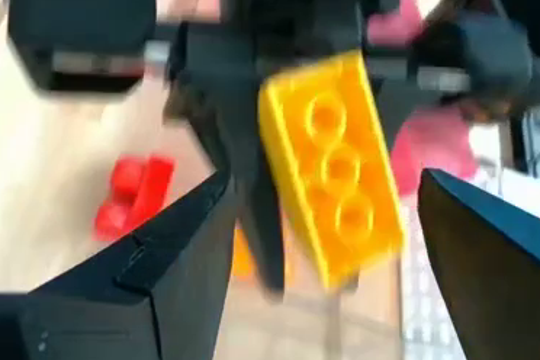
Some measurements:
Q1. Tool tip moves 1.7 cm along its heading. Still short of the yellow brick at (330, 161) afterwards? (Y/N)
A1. Y

